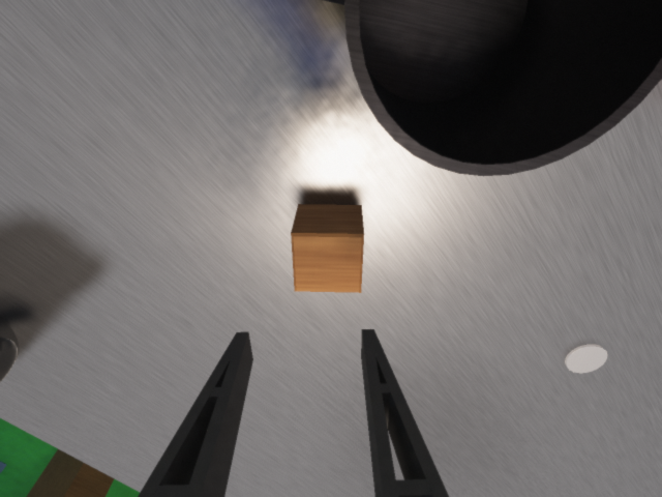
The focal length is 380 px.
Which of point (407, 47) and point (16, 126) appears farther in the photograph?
point (16, 126)

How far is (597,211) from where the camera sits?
0.193m

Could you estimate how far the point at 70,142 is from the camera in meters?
0.184

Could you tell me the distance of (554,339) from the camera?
239mm

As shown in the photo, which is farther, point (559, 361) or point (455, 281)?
point (559, 361)

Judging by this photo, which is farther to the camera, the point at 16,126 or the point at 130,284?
the point at 130,284

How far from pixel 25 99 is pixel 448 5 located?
0.622 feet

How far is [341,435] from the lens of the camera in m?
0.299

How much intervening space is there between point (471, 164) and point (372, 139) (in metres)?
0.090

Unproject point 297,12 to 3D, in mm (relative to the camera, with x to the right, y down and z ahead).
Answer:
(-14, -95, 153)

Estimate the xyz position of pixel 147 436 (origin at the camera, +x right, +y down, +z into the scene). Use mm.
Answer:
(-150, 153, 309)

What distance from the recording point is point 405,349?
0.248 m

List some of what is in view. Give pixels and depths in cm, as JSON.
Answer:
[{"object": "block", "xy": [328, 247], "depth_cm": 17.1}, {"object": "coin", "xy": [585, 358], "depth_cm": 24.4}]

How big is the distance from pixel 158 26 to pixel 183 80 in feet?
0.070

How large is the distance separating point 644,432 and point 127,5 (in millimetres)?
417

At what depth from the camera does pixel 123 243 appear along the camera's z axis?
0.213m

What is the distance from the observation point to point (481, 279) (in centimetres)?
21.7

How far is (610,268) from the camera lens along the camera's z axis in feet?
0.691
